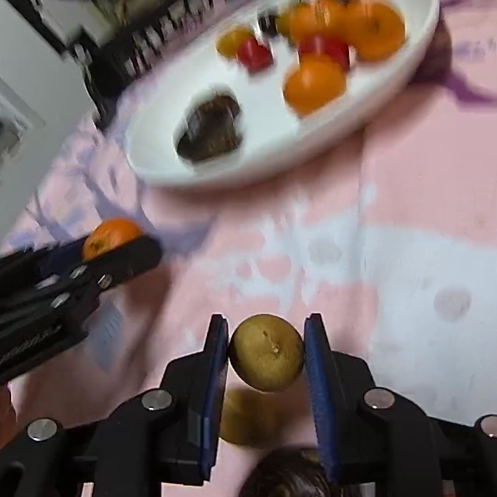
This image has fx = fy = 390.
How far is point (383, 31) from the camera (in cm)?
19.8
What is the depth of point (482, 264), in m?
0.127
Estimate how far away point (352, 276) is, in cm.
15.4
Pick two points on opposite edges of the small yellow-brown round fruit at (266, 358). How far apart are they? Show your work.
True size ≈ 2.4 cm
Edges: (266, 314), (266, 391)
Size in pixels = 391 − 314 = 77 px
